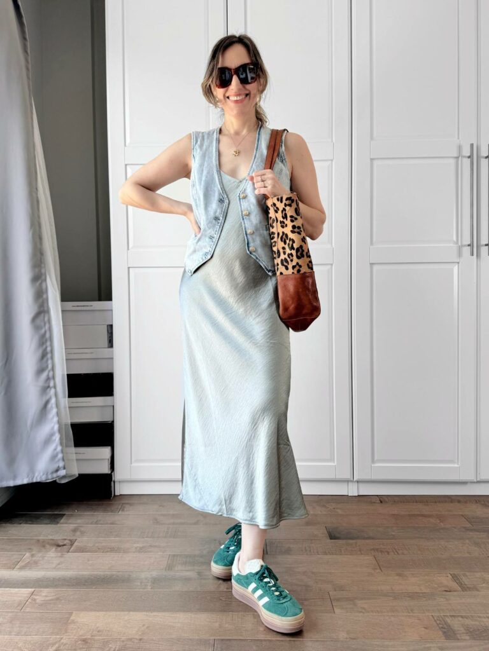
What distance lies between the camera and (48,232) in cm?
226

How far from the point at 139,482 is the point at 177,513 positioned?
0.31 meters

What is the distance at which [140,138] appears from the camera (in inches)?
95.4

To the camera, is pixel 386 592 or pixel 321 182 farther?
pixel 321 182

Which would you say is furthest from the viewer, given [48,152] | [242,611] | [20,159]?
[48,152]

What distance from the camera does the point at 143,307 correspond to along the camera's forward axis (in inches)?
96.8

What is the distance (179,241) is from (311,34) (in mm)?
1001

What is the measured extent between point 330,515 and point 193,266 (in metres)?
1.18

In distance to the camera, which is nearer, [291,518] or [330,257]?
[291,518]

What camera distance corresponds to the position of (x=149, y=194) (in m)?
1.73

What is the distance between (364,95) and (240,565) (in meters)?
1.85

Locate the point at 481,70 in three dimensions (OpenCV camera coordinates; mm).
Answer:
(961, -1036, 2361)

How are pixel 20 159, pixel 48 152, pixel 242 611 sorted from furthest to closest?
pixel 48 152
pixel 20 159
pixel 242 611

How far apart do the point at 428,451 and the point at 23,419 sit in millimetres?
1618

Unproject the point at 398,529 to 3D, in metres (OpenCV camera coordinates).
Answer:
(0.55, 0.73, 2.08)

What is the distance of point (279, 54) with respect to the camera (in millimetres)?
2387

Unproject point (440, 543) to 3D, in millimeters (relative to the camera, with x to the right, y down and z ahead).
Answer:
(655, 728, 1944)

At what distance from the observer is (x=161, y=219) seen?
2.43 meters

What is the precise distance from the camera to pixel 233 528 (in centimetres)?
181

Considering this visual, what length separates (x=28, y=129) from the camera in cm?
216

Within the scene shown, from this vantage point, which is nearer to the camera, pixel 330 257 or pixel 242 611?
pixel 242 611

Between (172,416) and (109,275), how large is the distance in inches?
35.3

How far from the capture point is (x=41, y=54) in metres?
2.84
